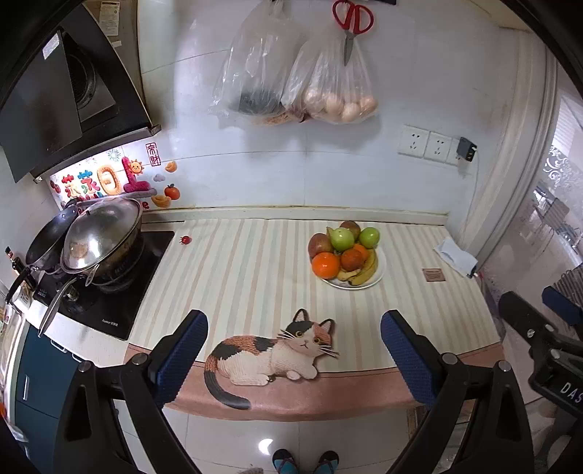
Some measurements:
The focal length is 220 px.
1. Which way would you flick the green apple at 341,237, left or right from the camera's view, to widen its gap to the small brown card at 432,274? Answer in JSON.
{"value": "left"}
2. Spin the picture half a turn in its own plane. Which side of the green apple at 341,237 is the small brown card at 432,274 on then, left or right? Answer in JSON.
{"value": "left"}
